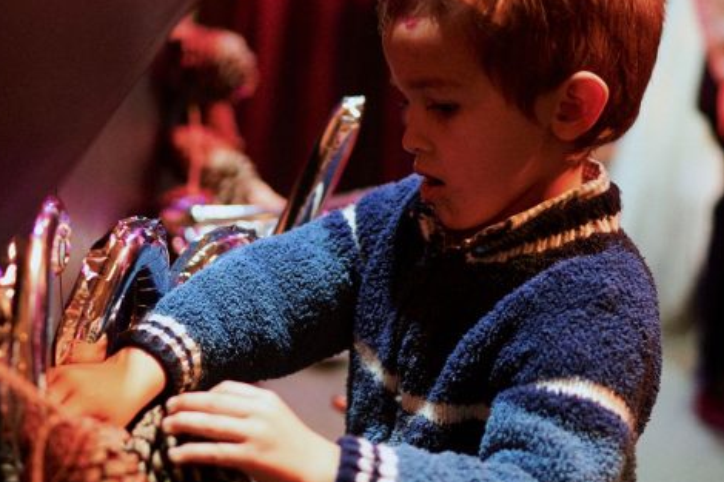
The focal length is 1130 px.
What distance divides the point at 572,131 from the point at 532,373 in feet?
0.38

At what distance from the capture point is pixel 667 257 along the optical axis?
2309mm

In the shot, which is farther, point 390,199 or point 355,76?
point 355,76

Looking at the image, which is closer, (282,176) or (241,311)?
(241,311)

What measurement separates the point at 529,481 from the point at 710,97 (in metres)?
1.31

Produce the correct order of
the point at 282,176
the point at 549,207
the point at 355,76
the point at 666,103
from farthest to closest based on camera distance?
the point at 666,103
the point at 355,76
the point at 282,176
the point at 549,207

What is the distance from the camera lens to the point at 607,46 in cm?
52

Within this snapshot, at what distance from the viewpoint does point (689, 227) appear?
2.30 m

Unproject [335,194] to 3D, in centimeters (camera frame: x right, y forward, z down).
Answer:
(-2, 92, -4)

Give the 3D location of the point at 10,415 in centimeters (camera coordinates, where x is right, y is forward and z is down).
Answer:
(-13, 39, 6)

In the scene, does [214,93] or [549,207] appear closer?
[549,207]

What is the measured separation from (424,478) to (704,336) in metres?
1.67

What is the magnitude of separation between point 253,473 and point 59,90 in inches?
7.9

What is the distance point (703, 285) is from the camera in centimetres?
206

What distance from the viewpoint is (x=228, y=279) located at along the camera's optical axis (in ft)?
1.81

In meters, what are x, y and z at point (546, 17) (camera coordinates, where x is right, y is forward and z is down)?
(0.08, 0.50, -0.10)

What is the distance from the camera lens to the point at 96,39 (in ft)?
1.92

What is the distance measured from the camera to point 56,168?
0.48 meters

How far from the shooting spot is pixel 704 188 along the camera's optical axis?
2.29 m

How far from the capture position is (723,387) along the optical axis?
6.53ft

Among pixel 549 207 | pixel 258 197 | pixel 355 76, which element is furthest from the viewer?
pixel 355 76

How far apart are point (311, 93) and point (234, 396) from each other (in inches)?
47.2

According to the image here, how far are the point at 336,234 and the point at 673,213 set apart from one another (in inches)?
71.8
